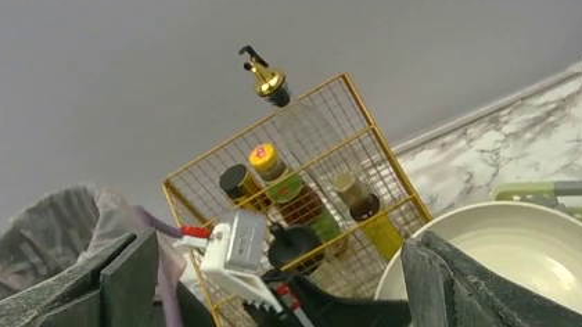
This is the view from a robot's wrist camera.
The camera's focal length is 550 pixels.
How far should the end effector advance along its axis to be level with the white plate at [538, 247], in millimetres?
It's 143 millimetres.
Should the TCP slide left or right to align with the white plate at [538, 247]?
Right, I think.
